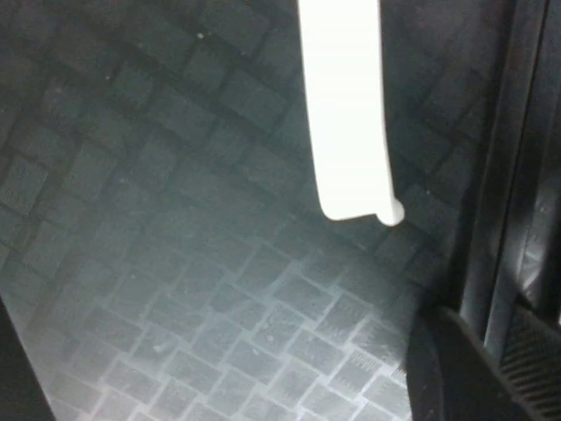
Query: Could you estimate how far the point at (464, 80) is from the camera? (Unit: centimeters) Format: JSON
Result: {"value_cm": 10.0}
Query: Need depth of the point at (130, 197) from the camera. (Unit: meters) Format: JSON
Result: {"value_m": 0.110}
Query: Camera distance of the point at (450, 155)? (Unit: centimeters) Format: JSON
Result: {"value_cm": 10.4}
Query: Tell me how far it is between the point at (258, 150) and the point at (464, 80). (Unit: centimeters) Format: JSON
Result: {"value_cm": 4.1}
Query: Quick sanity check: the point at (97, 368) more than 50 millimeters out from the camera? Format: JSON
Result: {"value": true}
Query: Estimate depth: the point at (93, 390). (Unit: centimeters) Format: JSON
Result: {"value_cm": 12.5}
